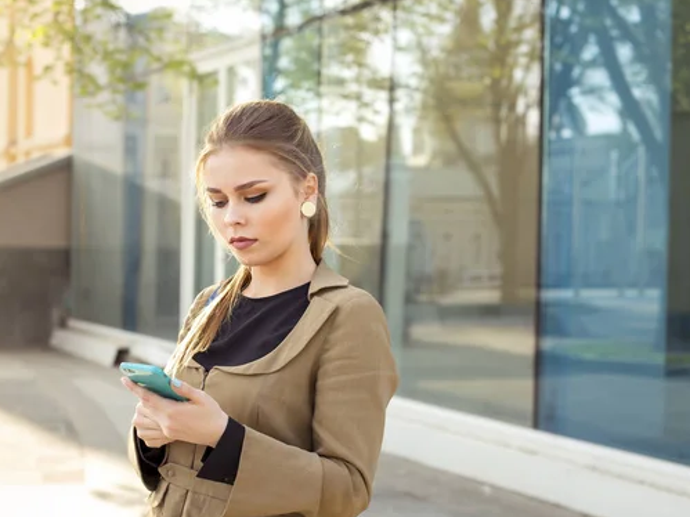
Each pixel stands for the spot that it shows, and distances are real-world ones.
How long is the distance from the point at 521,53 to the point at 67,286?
11.5 metres

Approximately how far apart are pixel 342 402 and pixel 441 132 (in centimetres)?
643

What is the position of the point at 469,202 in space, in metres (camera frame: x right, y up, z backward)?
(0.90, 0.40, -7.83)

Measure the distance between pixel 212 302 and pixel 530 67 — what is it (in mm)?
5561

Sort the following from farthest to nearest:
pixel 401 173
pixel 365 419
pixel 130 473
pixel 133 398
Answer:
1. pixel 133 398
2. pixel 401 173
3. pixel 130 473
4. pixel 365 419

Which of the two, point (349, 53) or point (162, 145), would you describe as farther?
point (162, 145)

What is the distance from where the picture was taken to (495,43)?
7.47 m

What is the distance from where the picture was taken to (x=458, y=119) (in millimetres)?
7827

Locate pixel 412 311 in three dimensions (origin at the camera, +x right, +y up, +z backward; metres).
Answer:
(0.52, -0.41, -8.41)

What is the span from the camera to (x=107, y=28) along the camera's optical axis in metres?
14.2

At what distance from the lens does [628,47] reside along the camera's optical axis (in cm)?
641

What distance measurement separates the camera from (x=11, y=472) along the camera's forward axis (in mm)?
6961

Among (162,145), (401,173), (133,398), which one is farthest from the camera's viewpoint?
(162,145)

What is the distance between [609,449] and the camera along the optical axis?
6298mm

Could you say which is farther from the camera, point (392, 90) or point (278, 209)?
point (392, 90)

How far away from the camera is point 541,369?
23.3 ft

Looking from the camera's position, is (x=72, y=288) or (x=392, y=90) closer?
(x=392, y=90)

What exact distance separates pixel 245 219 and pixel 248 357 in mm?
241

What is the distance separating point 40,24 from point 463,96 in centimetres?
869

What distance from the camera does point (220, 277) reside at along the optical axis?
38.0 ft

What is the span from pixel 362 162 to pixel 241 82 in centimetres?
303

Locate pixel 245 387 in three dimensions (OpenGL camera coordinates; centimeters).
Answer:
(-17, -21, -180)

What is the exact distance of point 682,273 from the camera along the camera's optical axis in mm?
6115
